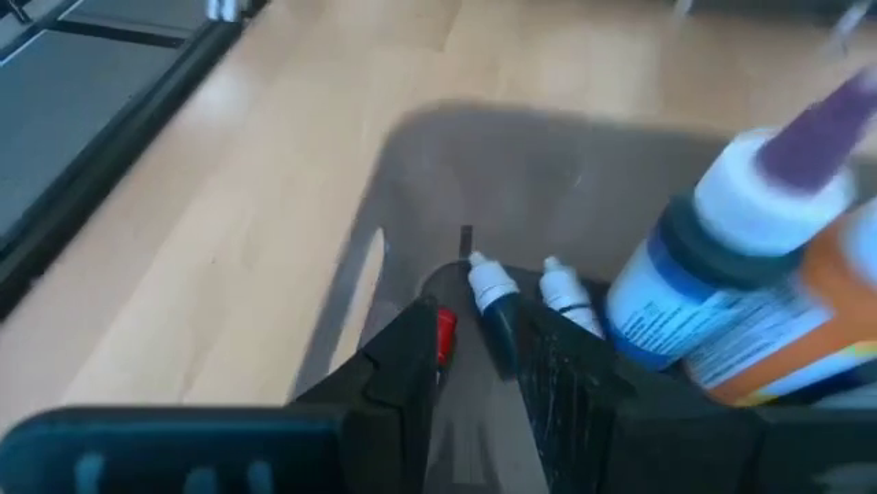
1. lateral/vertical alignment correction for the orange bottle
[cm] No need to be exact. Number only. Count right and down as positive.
9, 1
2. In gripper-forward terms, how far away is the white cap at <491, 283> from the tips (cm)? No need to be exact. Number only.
6
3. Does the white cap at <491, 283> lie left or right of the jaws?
right
